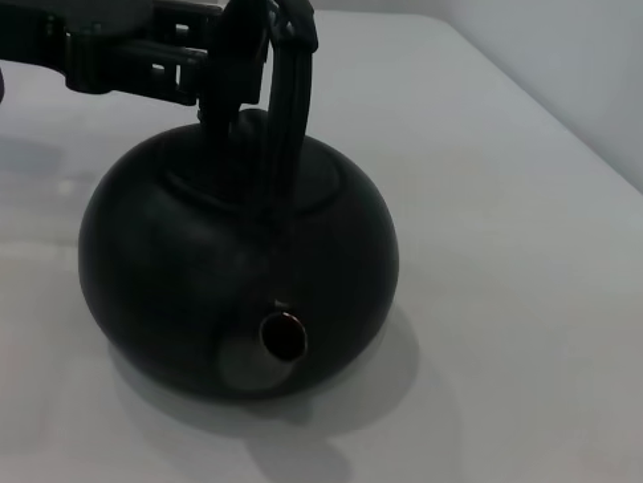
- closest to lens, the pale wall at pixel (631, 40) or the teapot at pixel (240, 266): the teapot
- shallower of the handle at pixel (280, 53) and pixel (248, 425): the handle at pixel (280, 53)
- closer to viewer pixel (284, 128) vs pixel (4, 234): pixel (284, 128)
